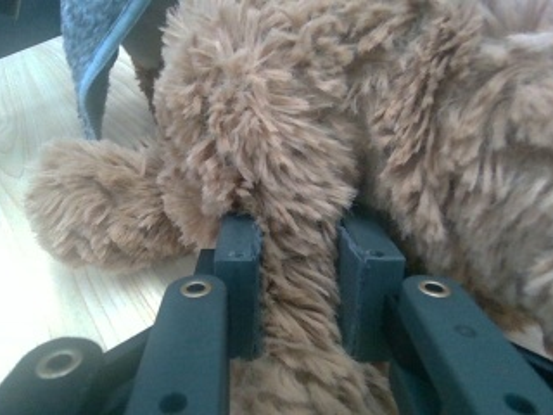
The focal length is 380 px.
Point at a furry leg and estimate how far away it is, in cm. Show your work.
Position in the image: (101, 225)
Edges: (108, 142), (108, 267)
Size in pixels = 267 - 142 = 125 px
True size ≈ 5.1 cm
Distance = focal length · true size / size in pixels = 380 · 5.1 / 125 = 15.5 cm
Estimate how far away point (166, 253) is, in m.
0.161
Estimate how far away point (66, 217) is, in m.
0.140
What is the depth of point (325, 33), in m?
0.081
